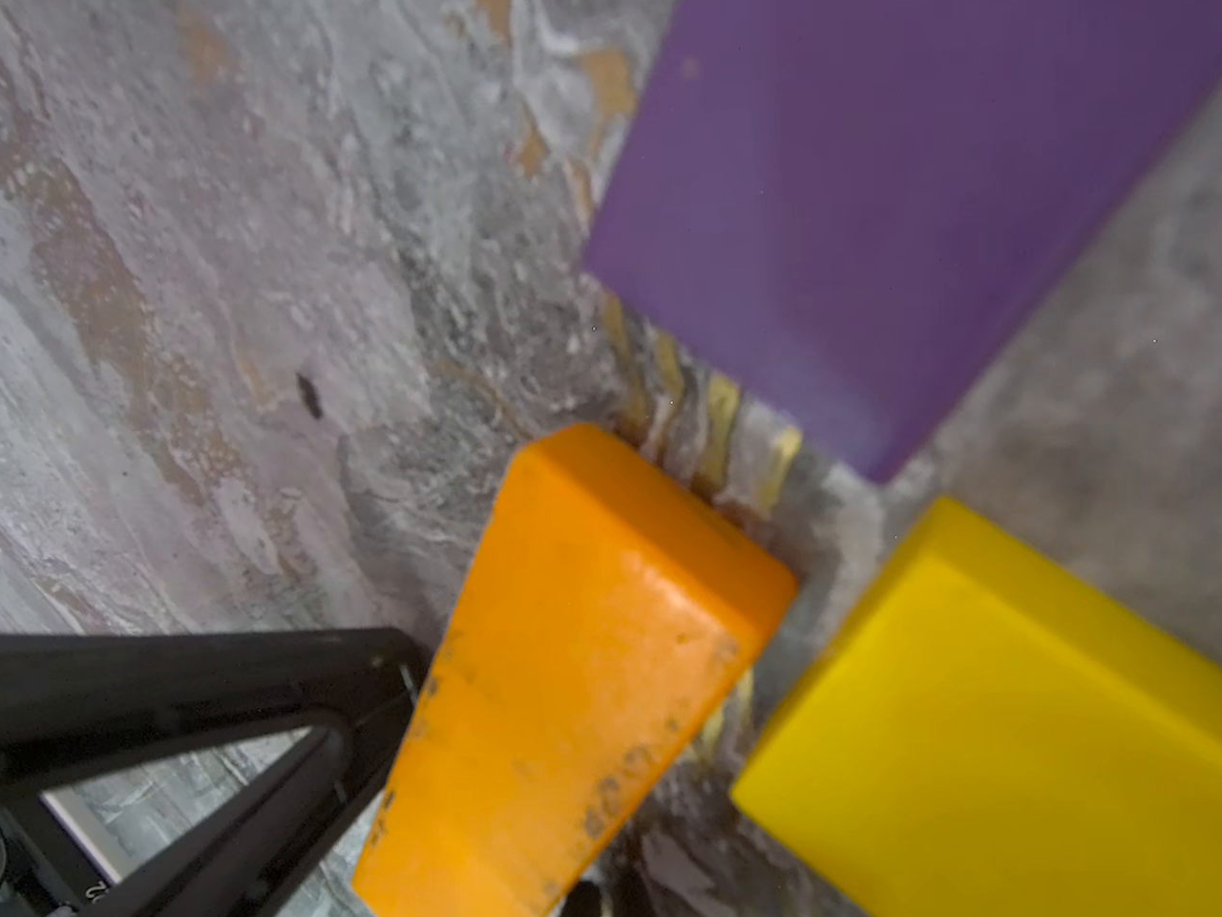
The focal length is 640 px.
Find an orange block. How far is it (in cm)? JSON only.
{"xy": [576, 703], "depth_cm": 6.7}
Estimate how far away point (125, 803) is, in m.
0.203
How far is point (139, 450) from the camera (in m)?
0.125
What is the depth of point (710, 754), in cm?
8.0
